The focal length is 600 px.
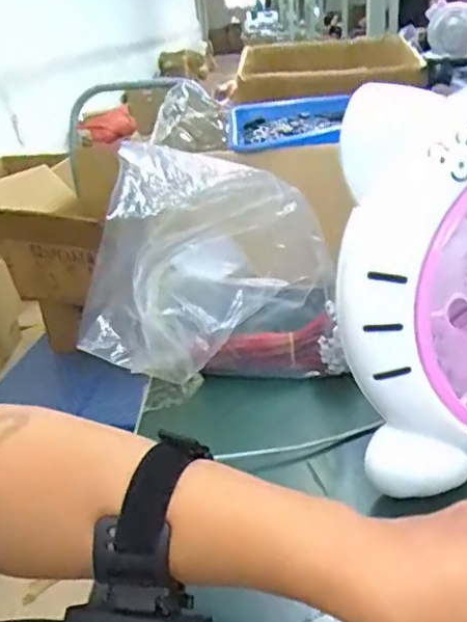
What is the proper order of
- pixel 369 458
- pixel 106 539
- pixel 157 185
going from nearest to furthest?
1. pixel 106 539
2. pixel 369 458
3. pixel 157 185

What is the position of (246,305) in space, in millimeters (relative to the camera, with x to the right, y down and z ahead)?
(11, -4, 501)

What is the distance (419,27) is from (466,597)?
2.73 meters

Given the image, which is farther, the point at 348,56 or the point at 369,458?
the point at 348,56

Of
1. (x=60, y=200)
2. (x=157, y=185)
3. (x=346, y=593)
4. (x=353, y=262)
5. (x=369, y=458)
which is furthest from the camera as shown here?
(x=60, y=200)

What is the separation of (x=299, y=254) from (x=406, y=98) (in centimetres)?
17.2

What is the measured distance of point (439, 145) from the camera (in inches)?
12.68

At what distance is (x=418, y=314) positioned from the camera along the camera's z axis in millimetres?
334

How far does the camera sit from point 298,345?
52.9 centimetres

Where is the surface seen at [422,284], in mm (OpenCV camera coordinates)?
(104, -15, 330)

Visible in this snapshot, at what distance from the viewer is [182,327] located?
0.52 m

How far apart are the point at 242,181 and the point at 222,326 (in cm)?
11.7

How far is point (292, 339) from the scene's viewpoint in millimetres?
528

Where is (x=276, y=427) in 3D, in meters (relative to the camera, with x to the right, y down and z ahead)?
(0.037, 0.099, 0.506)

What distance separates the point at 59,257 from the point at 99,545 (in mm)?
1071

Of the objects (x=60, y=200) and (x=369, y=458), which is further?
(x=60, y=200)

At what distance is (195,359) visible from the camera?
20.06 inches

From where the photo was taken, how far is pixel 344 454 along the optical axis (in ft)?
1.48

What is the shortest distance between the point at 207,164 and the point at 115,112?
1902 mm

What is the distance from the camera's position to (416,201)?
334mm

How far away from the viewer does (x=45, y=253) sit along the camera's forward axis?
4.127 feet

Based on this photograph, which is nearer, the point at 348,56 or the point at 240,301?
the point at 240,301

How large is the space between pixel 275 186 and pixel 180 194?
74 millimetres
